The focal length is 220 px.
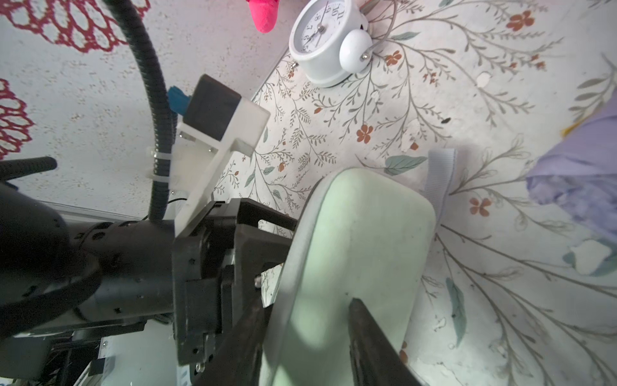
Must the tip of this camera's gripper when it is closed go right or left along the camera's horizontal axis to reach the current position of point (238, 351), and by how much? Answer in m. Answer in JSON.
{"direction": "left", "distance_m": 0.021}

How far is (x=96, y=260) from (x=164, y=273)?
30 millimetres

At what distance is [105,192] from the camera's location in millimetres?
500

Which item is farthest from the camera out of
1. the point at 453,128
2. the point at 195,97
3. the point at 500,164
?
the point at 453,128

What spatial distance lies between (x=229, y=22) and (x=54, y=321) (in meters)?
0.441

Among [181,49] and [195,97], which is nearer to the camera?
[195,97]

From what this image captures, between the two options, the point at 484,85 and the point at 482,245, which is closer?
the point at 482,245

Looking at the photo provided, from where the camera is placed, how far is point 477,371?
0.120m

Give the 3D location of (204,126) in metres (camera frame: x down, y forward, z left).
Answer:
(-0.033, 0.122, 0.057)

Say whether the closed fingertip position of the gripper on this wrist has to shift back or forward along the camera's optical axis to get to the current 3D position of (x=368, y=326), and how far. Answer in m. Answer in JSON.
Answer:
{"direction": "back", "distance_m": 0.020}

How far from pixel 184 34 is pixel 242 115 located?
1.223 feet

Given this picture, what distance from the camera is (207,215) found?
0.138m

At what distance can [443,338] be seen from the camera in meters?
0.133

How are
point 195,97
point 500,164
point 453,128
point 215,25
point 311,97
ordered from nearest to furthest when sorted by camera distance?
point 195,97 → point 500,164 → point 453,128 → point 311,97 → point 215,25

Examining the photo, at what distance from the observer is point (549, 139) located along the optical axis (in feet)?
0.416

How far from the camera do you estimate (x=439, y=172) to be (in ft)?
0.523

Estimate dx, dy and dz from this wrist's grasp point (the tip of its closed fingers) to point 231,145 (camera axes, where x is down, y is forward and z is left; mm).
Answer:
(-74, 31, 44)

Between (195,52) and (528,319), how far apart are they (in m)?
0.522

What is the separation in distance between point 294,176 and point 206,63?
12.36 inches

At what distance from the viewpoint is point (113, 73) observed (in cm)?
37.0

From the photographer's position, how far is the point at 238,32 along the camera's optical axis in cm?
40.1

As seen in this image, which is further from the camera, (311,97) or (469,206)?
(311,97)

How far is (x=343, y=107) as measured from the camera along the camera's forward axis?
0.241 meters

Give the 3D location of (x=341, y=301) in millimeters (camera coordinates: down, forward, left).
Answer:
(43, 89, -15)

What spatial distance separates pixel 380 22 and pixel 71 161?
1.972 feet

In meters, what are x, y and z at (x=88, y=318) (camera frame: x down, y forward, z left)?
(0.065, 0.116, 0.118)

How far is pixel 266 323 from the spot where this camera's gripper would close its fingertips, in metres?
0.019
